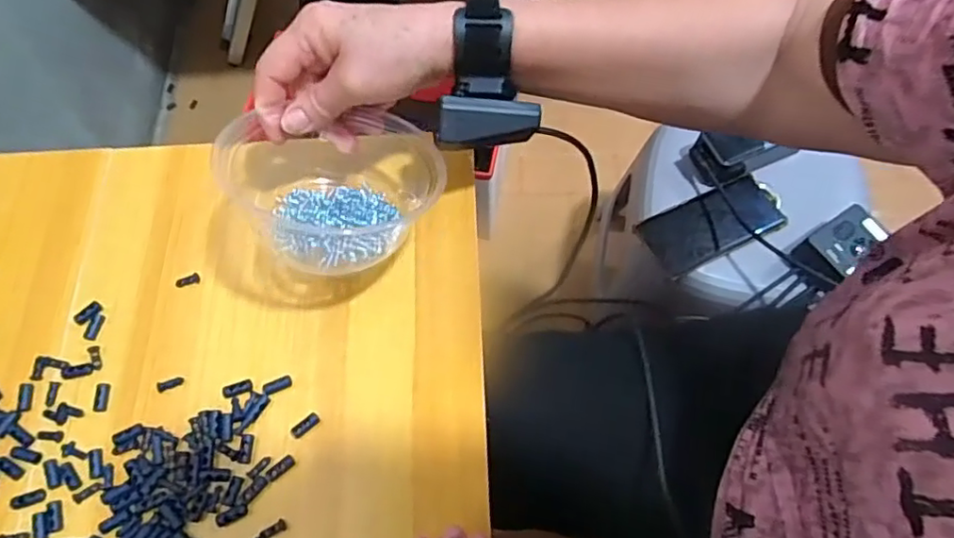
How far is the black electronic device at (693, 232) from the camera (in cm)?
67.4
